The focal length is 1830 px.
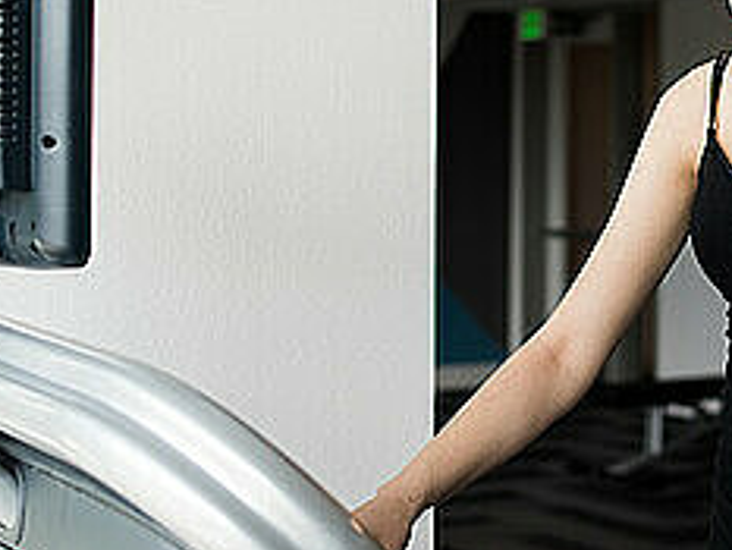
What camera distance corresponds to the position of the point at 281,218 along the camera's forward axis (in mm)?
1839

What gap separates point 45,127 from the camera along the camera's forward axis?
96 cm

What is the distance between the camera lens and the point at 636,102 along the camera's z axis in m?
10.4

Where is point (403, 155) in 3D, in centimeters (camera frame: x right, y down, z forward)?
(4, -13, 192)

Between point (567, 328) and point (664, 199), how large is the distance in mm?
153

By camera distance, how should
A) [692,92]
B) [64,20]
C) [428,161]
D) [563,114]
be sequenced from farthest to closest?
1. [563,114]
2. [428,161]
3. [692,92]
4. [64,20]

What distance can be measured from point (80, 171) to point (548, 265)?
1020 centimetres

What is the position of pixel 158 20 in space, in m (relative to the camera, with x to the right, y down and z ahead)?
(-0.20, -0.24, 1.76)

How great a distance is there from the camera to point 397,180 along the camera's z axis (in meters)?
1.92

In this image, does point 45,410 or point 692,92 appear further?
point 692,92

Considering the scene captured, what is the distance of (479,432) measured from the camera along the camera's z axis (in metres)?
1.57

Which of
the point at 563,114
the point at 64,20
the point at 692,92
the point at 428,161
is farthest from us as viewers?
the point at 563,114

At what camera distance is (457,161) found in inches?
435

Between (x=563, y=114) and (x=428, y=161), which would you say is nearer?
(x=428, y=161)

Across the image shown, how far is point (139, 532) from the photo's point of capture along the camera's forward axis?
0.95 meters

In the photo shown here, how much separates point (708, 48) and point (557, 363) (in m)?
7.96

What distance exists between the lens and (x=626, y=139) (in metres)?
10.3

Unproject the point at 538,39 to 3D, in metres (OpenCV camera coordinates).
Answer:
(1.04, -1.42, 10.91)

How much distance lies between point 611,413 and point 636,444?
1.11 meters

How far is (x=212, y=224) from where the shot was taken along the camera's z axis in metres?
1.79

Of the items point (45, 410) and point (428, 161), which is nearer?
point (45, 410)

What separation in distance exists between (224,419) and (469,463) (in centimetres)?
68

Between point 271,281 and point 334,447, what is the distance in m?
0.19
